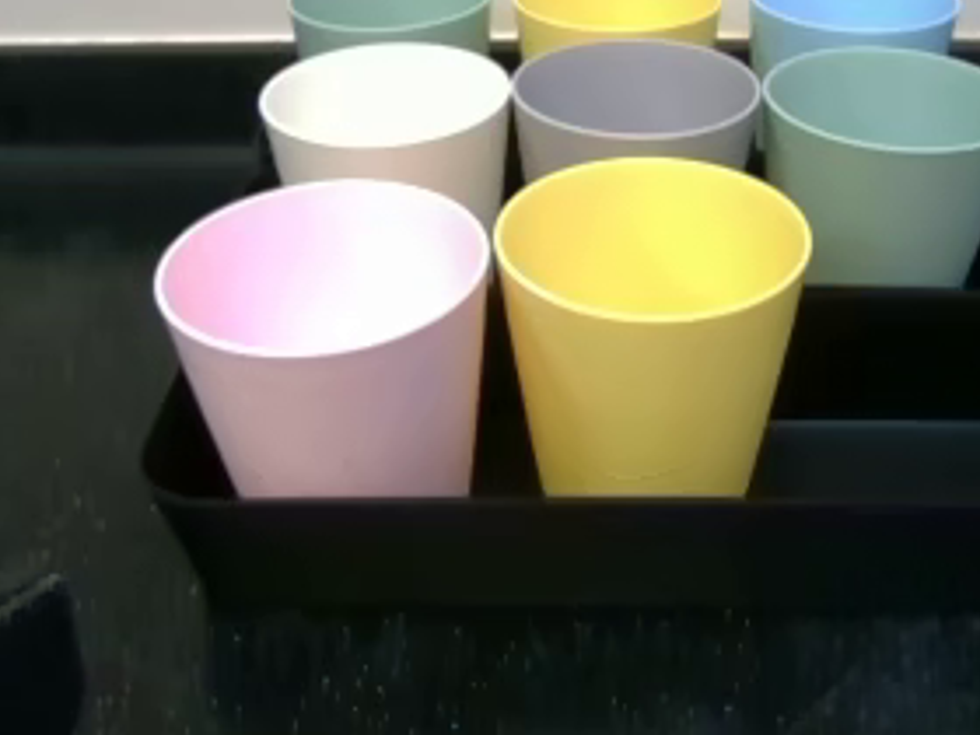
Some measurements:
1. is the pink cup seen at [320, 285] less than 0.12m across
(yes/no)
Yes.
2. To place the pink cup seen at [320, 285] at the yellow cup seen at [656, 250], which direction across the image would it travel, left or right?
right
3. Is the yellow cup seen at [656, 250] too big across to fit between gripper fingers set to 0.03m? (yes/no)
Yes.
